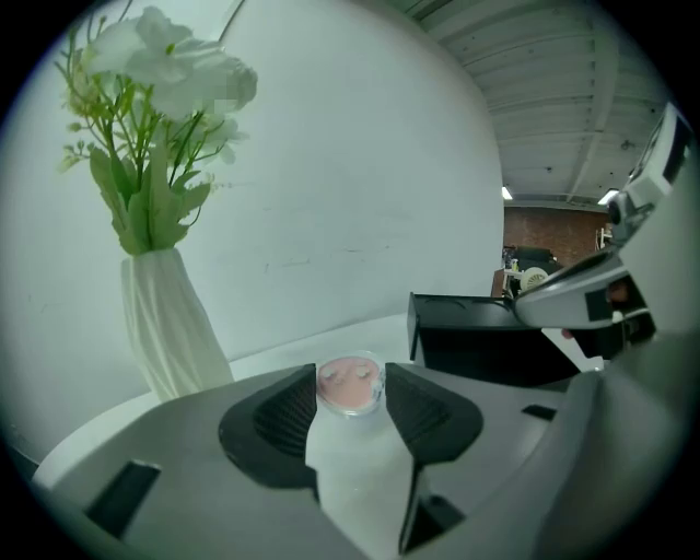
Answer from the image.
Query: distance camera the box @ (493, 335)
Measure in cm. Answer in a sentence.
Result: The scene depth at the box @ (493, 335) is 22.4 cm.
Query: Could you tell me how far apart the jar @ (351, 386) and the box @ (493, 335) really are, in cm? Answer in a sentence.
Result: A straight line from the jar @ (351, 386) to the box @ (493, 335) would be 27.0 cm long.
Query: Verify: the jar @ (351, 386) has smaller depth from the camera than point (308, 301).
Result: yes
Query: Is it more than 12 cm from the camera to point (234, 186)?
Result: yes
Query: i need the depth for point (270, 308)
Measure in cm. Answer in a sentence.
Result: Relative to the camera, point (270, 308) sits at a depth of 30.1 cm.
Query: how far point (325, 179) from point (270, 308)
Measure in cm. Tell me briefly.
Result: Straight-line distance, point (325, 179) to point (270, 308): 28.3 cm.
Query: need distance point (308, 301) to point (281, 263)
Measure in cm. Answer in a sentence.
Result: The estimated distance from point (281, 263) to point (308, 301) is 9.7 cm.
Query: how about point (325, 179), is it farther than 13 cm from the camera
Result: yes
